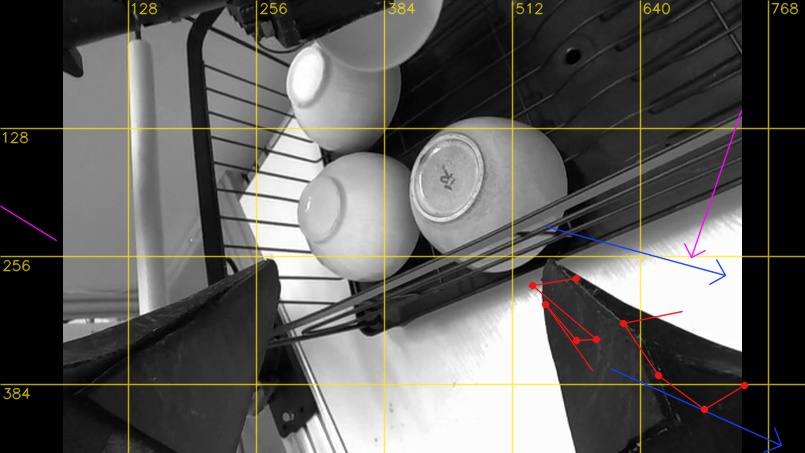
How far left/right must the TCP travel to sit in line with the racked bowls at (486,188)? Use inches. Roughly 1.7 inches to the right.
